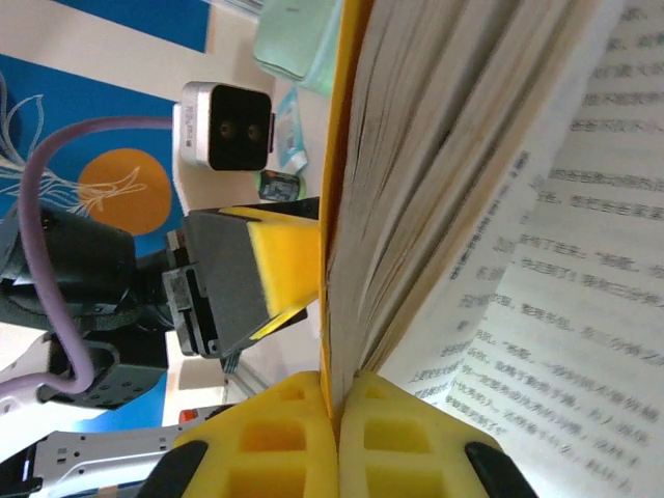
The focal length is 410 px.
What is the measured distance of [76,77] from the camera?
0.69 meters

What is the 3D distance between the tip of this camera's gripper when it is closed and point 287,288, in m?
0.06

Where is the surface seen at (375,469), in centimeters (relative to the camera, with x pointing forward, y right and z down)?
(5.8, 0.6, 3.2)

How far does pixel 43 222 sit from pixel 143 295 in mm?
67

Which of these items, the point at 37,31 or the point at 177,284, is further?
the point at 37,31

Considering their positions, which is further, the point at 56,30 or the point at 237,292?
the point at 56,30

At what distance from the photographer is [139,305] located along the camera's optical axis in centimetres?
24.9

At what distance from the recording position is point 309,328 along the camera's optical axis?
0.62 m

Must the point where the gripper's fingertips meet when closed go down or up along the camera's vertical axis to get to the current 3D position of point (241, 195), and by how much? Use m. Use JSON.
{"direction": "up", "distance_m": 0.063}

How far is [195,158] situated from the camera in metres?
0.20

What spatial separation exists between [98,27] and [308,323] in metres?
0.63

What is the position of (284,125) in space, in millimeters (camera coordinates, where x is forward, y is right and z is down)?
(743, -82, -226)

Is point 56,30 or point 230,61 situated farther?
point 230,61

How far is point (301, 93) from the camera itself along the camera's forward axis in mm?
718

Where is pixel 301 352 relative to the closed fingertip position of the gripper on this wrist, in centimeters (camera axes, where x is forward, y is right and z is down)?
(54.6, -4.6, 12.8)

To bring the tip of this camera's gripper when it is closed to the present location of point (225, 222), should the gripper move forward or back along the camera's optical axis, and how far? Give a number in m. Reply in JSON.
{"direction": "forward", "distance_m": 0.054}

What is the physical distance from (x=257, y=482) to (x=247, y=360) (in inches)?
31.09

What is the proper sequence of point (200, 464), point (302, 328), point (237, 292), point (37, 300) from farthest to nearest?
point (302, 328) → point (37, 300) → point (237, 292) → point (200, 464)

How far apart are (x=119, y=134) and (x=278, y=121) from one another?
0.29 metres

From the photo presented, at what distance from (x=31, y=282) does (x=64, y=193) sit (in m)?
0.59

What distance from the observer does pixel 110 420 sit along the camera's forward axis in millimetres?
770

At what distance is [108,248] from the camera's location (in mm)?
224

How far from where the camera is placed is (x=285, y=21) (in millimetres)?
585

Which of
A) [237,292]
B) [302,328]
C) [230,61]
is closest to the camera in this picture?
[237,292]

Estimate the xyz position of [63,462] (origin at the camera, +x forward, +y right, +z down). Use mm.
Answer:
(423, -279, 223)

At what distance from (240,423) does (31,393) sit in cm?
29.1

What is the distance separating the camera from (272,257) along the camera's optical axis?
141 millimetres
